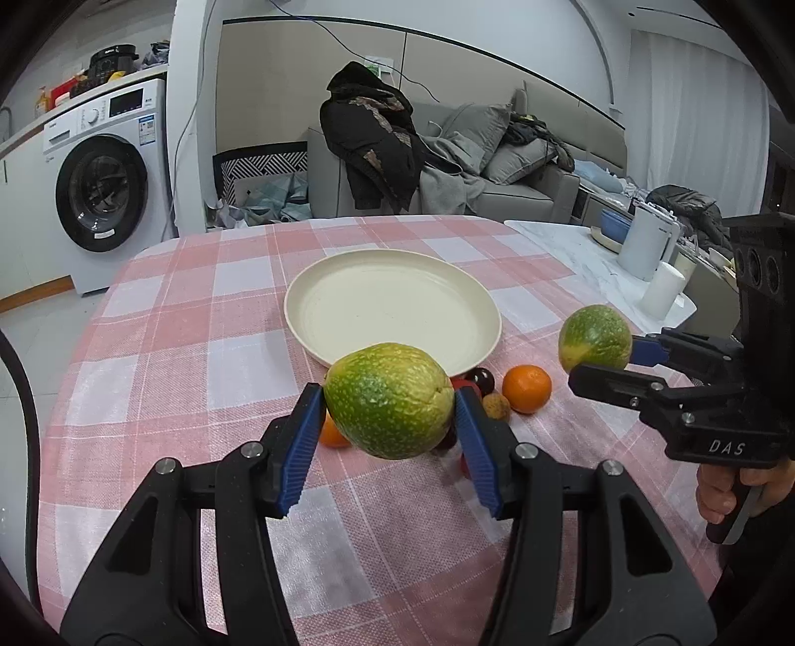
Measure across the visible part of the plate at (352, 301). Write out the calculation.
Physical span ≈ 19.5 cm
Opposite edges: (285, 301), (501, 319)
Span in the image = √((501 − 285)² + (319 − 301)²) = 217 px
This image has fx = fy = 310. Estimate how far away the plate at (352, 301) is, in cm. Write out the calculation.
Distance from the camera = focal length × physical span / span in the image = 310 × 19.5 / 217 = 27.9 cm
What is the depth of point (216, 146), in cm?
126.1
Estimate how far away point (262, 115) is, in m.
1.27
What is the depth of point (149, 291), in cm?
28.1
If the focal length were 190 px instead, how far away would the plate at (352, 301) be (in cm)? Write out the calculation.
Distance from the camera = focal length × physical span / span in the image = 190 × 19.5 / 217 = 17.1 cm
